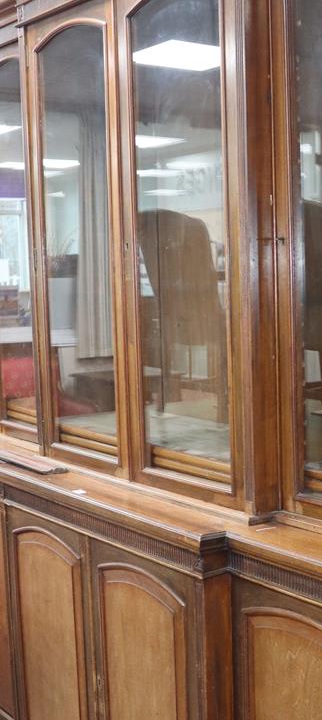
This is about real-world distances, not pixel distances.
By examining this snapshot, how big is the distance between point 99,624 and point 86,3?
4.79 ft

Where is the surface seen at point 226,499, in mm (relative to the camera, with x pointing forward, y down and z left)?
(2082, 289, -136)

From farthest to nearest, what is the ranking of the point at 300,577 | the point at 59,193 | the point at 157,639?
the point at 59,193 > the point at 157,639 > the point at 300,577

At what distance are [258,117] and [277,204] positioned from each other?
0.55ft

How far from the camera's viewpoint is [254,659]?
1.96 meters

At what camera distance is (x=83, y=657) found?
2.45 metres

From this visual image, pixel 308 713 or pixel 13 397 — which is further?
pixel 13 397

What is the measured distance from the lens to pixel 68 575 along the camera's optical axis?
8.14ft

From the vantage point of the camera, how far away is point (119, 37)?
230 cm

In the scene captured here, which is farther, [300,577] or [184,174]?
[184,174]

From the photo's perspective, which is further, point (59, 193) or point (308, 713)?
point (59, 193)

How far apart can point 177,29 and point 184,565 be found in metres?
1.10

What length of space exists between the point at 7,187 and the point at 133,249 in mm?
761

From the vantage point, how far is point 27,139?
8.97 feet

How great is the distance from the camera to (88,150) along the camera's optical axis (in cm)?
250

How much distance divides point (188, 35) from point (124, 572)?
1157mm

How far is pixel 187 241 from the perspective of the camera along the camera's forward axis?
2.18 m

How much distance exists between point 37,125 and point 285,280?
101cm

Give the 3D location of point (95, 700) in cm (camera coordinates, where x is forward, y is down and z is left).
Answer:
(241, 82, 16)

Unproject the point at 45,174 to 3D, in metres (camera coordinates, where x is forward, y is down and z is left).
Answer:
(2.70, -0.48, 0.30)

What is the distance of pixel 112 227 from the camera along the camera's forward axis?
2387 millimetres

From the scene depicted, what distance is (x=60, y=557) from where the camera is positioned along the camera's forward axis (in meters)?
2.51

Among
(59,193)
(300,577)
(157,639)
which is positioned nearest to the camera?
(300,577)
